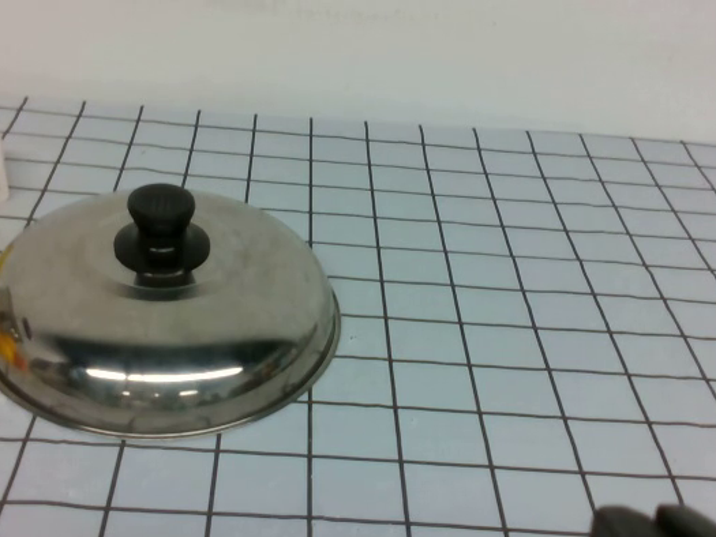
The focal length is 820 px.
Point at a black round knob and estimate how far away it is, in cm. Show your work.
Location: (162, 246)
Endpoints: (150, 282), (180, 187)
Size in pixels = √((180 − 150)² + (282 − 187)²) = 100 px
Actual size ≈ 5.6 cm
Depth = focal length × actual size ÷ size in pixels = 820 × 5.6 ÷ 100 = 45.9 cm
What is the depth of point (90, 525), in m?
0.40
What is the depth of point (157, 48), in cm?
69.7
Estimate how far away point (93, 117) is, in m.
0.69
